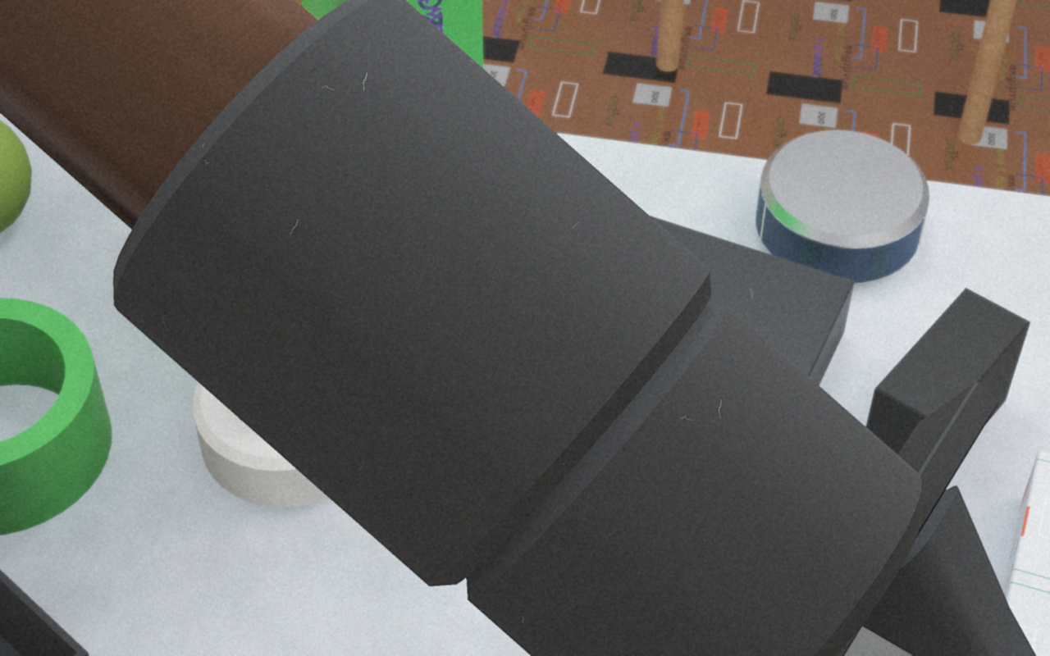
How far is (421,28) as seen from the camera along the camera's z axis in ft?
0.968

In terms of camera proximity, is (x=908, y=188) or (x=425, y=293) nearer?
(x=425, y=293)

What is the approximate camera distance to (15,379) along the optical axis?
2.804 feet

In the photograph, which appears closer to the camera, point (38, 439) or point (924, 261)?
point (38, 439)

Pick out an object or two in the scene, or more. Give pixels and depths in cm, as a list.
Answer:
- can [842, 205]: 89.1 cm

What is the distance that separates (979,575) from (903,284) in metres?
0.600

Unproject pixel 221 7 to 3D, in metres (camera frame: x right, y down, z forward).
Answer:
(-0.049, -0.052, 0.290)

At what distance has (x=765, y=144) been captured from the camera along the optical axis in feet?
7.023

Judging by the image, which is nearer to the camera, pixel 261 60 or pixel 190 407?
pixel 261 60

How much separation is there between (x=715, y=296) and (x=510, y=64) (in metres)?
1.433

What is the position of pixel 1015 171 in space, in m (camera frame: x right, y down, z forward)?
(0.577, -0.184, 2.110)

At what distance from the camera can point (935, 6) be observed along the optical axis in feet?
7.604

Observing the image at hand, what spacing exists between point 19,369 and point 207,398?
0.348 feet

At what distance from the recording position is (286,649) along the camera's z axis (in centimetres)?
76.0

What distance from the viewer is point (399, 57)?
28.5 cm

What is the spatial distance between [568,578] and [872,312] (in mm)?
634

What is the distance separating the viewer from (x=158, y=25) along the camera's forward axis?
0.286m

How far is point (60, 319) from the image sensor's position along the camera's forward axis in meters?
0.821
